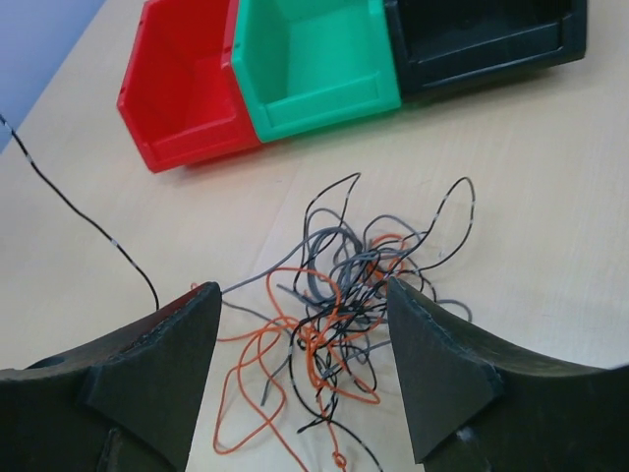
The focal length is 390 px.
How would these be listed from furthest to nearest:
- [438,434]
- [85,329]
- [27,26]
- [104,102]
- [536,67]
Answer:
[27,26] > [104,102] > [85,329] > [536,67] > [438,434]

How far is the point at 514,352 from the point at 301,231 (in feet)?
0.785

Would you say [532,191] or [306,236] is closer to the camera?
[532,191]

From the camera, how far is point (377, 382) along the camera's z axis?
0.243 metres

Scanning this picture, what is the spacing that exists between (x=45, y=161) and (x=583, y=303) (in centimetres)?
59.8

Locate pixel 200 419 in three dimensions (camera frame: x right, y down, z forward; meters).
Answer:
(-0.083, 0.130, 0.277)

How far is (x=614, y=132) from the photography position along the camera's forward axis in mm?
247

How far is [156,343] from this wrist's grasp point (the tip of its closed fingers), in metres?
0.068

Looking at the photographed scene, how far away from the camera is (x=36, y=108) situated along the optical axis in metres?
0.576

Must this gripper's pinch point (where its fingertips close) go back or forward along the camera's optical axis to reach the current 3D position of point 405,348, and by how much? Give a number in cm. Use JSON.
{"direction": "back", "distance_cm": 3.0}

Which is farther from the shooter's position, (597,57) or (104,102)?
(104,102)

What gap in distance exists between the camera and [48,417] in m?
0.054

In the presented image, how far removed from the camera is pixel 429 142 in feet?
0.973

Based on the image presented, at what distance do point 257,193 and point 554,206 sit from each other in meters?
0.227

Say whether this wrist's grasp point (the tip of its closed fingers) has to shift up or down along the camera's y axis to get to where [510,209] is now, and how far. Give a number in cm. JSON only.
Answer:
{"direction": "up", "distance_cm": 3.8}

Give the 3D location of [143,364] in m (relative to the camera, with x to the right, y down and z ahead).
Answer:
(-0.037, 0.027, 0.083)

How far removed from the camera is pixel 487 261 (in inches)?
9.69

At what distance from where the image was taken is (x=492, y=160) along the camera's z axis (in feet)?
0.890

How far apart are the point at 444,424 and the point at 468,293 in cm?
17.3

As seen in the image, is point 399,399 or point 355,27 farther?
point 355,27

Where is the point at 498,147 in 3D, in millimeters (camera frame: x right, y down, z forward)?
(129, -65, 274)

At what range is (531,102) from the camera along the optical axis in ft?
0.910

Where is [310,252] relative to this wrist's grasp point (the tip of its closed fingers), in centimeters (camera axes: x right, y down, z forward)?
(0.0, -0.9, 14.4)

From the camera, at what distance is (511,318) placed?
0.749 feet

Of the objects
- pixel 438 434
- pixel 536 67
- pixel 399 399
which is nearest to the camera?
pixel 438 434

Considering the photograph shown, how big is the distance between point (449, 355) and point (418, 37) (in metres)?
0.333
